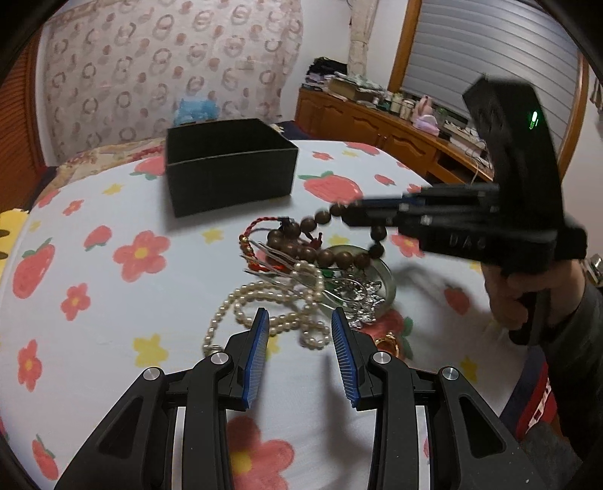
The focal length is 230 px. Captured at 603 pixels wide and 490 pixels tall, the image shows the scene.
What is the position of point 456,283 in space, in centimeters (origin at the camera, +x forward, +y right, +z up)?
(20.3, 16.4, -2.8)

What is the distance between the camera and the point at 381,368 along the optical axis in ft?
0.226

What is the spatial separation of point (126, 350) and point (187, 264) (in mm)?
82

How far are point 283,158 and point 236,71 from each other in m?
2.028

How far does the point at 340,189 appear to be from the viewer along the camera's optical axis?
11.13 inches

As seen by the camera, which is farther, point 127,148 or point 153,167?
point 127,148

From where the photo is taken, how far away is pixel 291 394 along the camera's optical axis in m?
0.116

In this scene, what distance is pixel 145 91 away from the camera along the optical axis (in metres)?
1.176

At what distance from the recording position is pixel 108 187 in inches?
8.56

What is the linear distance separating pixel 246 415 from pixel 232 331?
0.178 ft

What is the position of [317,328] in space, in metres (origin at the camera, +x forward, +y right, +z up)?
(0.148, 0.011, -0.047)

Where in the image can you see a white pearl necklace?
(264, 298)

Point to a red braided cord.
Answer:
(260, 226)

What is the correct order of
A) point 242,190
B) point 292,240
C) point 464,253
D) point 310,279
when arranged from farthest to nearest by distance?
point 242,190, point 292,240, point 310,279, point 464,253

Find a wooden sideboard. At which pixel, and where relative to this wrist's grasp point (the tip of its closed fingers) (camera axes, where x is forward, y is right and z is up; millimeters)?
(396,128), offset (1077, 596, 836)

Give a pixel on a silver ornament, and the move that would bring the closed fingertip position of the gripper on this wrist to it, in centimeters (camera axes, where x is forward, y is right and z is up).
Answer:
(358, 298), offset (3.1, 4.1, 0.5)

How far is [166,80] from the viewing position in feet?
4.012

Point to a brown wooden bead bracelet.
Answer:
[332,254]

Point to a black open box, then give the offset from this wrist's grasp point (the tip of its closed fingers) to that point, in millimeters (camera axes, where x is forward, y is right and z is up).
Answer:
(230,166), offset (58, -63, 115)

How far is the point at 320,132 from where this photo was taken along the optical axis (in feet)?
6.052

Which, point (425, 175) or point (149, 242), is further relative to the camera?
point (425, 175)

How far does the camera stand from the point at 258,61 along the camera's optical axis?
4.786 feet

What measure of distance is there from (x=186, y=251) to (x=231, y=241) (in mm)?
40
